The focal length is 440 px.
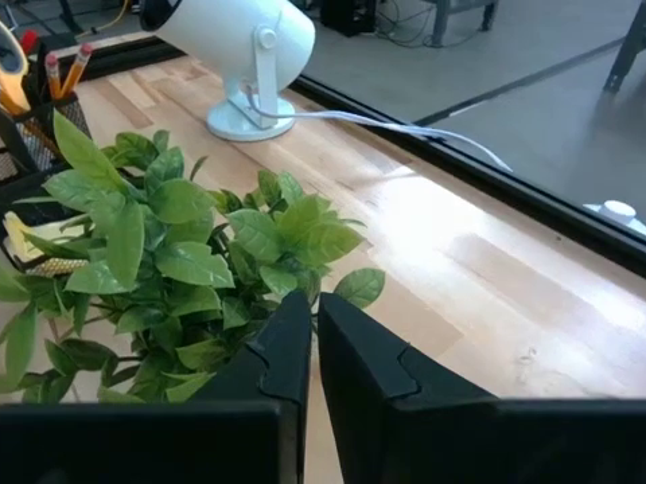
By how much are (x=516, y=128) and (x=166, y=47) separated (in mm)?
2030

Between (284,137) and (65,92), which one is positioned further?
(284,137)

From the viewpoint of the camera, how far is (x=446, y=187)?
0.415m

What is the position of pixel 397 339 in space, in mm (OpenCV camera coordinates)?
(13, 18, 82)

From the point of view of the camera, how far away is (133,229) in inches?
4.56

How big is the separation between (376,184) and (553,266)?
0.523ft

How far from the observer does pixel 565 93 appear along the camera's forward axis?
2.602 meters

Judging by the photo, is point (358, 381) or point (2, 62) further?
point (2, 62)

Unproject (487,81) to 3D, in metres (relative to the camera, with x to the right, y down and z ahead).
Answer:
(0.974, -0.960, 2.702)

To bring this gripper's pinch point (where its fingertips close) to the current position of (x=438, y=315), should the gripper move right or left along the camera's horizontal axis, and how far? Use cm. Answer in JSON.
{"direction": "right", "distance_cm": 7.7}

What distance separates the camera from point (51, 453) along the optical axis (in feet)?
0.106

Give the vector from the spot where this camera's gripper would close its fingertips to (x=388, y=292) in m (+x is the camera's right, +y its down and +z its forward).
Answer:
(0.046, 0.018, 0.208)

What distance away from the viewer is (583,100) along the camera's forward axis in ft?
8.297

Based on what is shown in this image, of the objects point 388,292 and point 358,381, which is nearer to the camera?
point 358,381

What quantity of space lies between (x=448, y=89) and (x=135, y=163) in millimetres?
2699

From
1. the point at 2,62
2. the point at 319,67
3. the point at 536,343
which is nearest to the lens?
the point at 536,343

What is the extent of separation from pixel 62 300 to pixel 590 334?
0.995 feet

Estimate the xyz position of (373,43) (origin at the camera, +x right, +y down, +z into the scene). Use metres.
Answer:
(0.358, -1.438, 3.203)

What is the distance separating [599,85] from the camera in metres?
2.681

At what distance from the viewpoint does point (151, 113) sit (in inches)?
20.85

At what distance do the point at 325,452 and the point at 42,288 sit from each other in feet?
0.534

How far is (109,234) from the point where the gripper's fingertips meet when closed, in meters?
0.064

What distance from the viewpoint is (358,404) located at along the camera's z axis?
7.6 centimetres

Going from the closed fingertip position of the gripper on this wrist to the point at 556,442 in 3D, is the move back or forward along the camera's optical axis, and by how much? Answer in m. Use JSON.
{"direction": "back", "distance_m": 0.072}

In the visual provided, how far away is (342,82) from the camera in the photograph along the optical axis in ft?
8.823

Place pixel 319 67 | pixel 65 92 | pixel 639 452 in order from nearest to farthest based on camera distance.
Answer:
pixel 639 452
pixel 65 92
pixel 319 67

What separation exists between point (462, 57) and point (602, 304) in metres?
3.069
